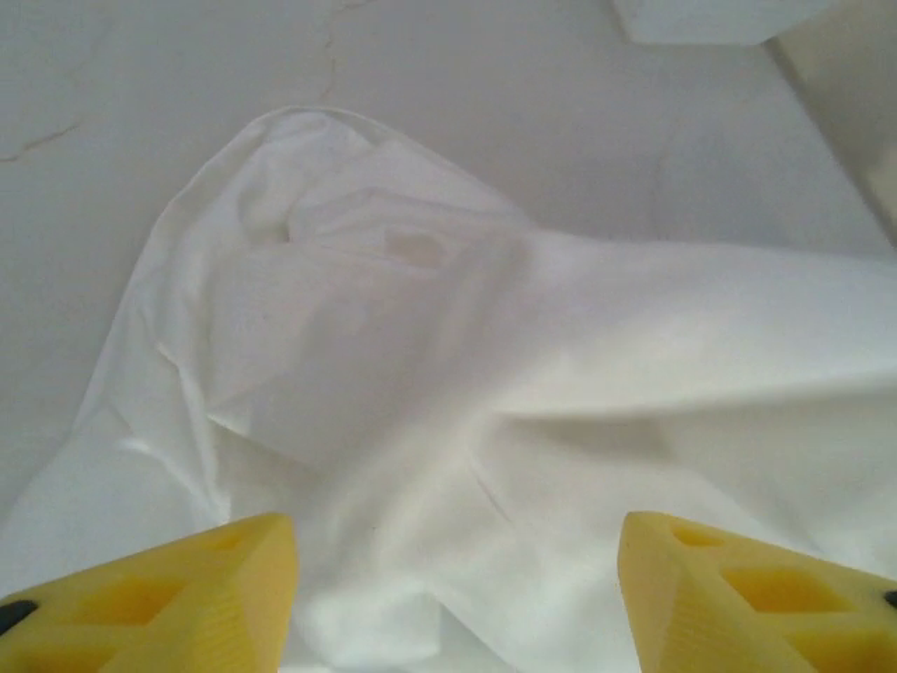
Relative to the gripper, the cloth at pixel x=269, y=347 is on the left.
Looking through the camera, the cloth at pixel x=269, y=347 is about 26 cm away.
